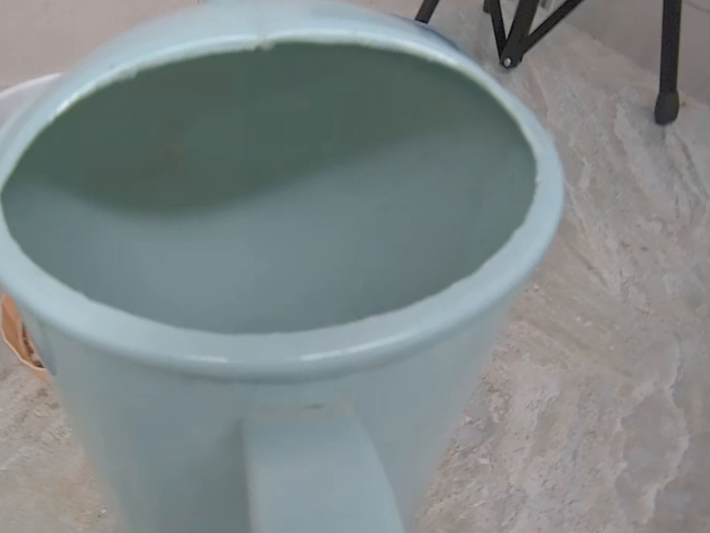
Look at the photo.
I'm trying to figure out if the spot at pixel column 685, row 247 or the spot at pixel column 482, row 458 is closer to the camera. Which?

the spot at pixel column 482, row 458

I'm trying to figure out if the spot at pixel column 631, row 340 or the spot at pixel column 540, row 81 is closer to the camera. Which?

the spot at pixel column 631, row 340

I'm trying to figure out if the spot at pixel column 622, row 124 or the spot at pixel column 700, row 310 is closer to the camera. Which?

the spot at pixel column 700, row 310

